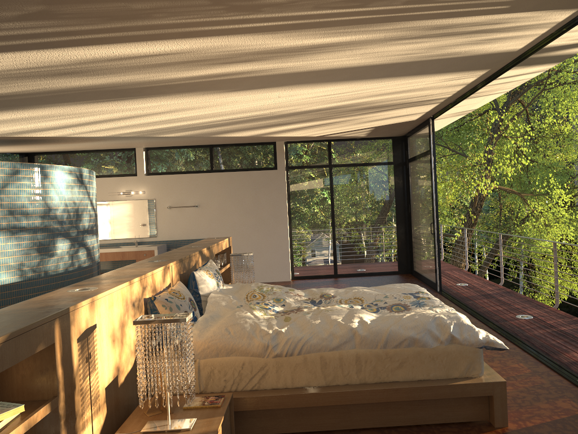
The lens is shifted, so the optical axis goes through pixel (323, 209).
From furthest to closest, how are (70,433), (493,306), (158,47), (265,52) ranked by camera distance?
1. (493,306)
2. (265,52)
3. (158,47)
4. (70,433)

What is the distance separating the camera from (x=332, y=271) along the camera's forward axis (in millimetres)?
8985

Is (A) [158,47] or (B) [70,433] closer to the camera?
(B) [70,433]

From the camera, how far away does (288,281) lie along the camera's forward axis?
29.0ft

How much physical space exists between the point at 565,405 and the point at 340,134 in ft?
15.1

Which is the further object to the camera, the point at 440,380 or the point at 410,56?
the point at 410,56

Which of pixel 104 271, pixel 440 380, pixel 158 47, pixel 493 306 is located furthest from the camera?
pixel 104 271

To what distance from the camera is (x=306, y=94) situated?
3.90 meters

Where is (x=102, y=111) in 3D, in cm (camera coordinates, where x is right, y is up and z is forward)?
(-140, 62, 315)

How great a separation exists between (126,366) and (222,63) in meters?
1.69

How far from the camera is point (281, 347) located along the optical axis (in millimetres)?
2959

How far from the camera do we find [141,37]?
6.91 ft

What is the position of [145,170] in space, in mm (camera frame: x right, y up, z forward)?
(-3145, 689, 8788)

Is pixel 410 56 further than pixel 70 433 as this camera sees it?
Yes

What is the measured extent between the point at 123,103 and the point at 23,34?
47.6 inches

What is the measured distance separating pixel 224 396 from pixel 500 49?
3.06 meters

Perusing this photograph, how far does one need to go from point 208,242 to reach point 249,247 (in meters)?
3.19

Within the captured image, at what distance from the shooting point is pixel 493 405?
2.91m

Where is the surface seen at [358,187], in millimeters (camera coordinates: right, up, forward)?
(617, 399, 8986)

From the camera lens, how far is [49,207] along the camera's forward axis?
11.9 feet

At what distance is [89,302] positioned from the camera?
2.24 metres

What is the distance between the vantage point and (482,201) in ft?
40.3

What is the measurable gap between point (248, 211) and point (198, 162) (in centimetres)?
123
